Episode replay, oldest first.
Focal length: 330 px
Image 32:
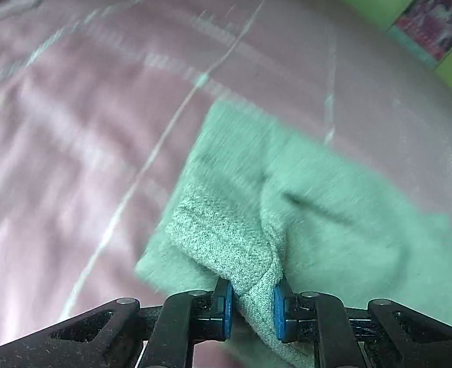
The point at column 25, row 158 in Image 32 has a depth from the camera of 17.9 centimeters.
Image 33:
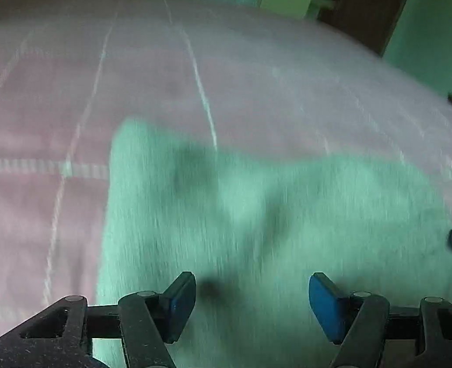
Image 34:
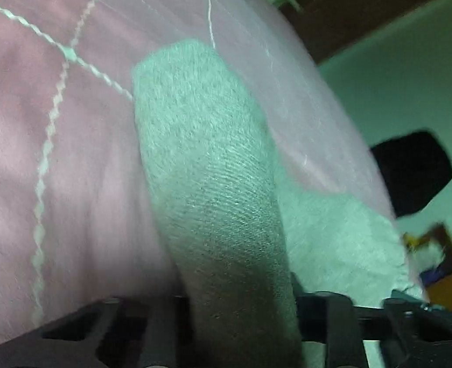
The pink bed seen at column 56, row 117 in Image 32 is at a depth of 20.9 centimeters.
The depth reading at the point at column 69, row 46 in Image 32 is 26.2 centimeters.
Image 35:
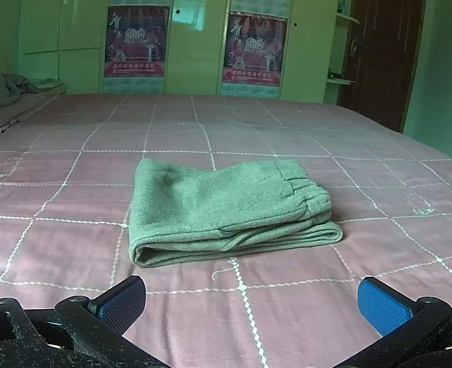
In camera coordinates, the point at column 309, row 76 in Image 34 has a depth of 84.2 centimeters.
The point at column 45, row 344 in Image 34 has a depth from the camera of 6.4 centimeters.
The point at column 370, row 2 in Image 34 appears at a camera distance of 242.5 centimeters.
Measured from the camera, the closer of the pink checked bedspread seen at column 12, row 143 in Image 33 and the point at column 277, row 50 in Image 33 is the pink checked bedspread seen at column 12, row 143 in Image 33.
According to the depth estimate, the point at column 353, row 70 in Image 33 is 81.3 centimeters from the camera.
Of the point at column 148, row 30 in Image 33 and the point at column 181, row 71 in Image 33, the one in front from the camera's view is the point at column 181, row 71 in Image 33.
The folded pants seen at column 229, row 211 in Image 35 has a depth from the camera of 47.5 centimeters.
